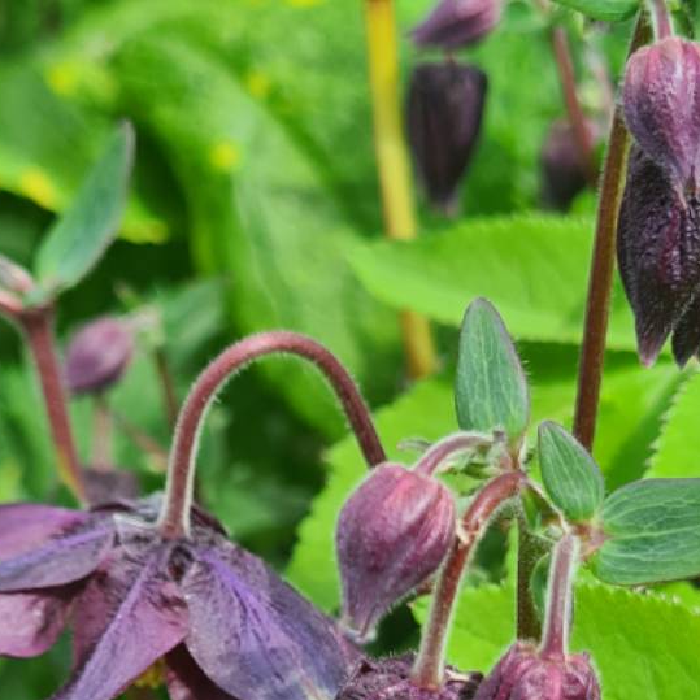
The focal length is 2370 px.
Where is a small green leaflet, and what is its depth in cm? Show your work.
Position in the image: (87, 220)
Opposite edges: (39, 299), (133, 130)
Apparent size = √((133 - 39)² + (299 - 130)²) = 193 px
Actual size ≈ 2.2 cm
Depth = focal length × actual size / apparent size = 2370 × 2.2 / 193 = 27.0 cm
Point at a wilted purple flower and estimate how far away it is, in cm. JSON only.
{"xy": [139, 627], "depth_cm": 22.1}
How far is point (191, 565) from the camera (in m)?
0.228
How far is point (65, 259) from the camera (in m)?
0.276
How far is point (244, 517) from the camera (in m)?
0.328
